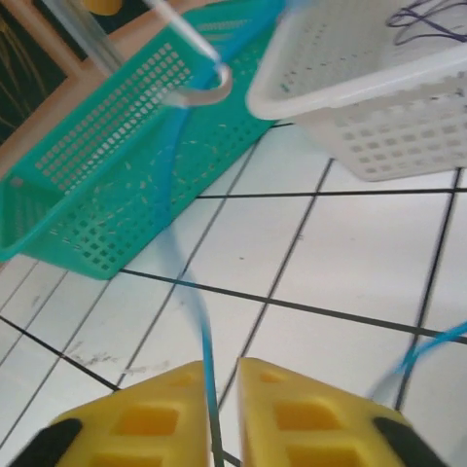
Vertical direction of the teal basket located at (74, 208) from the white basket located at (422, 106) in the frame: down
To line up with the white basket located at (422, 106), the gripper should sidestep right.
With respect to the teal basket located at (74, 208), the white basket located at (422, 106) is positioned to the right in the frame.
the teal basket located at (74, 208) is the destination; in depth from the camera, the white basket located at (422, 106) goes farther
